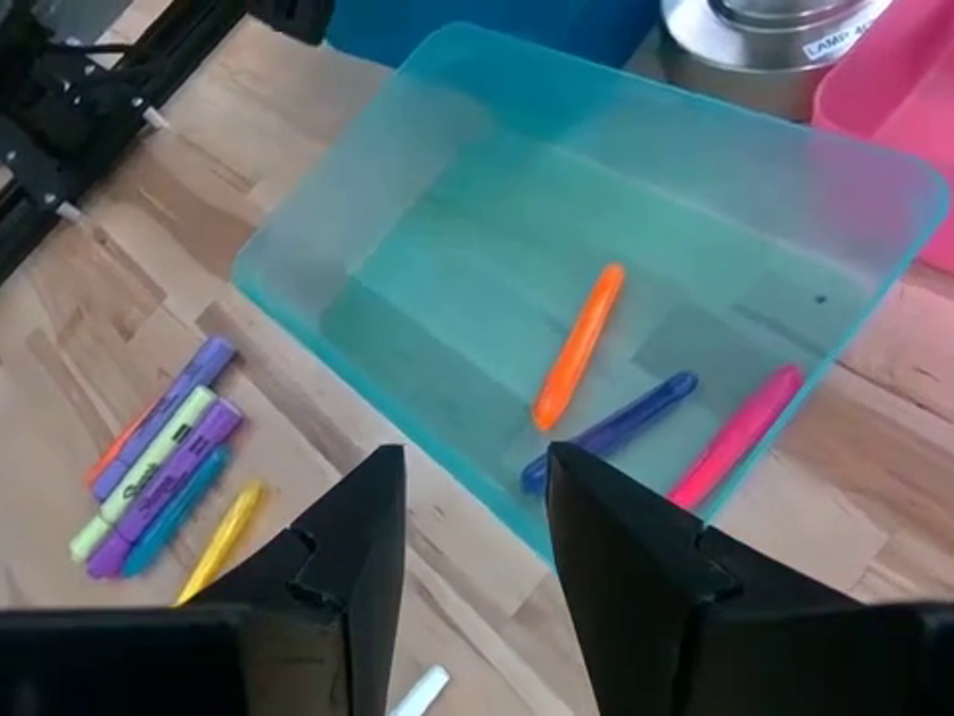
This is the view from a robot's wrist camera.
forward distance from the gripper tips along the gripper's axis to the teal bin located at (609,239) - 232 mm
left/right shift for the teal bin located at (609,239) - 84 mm to the right
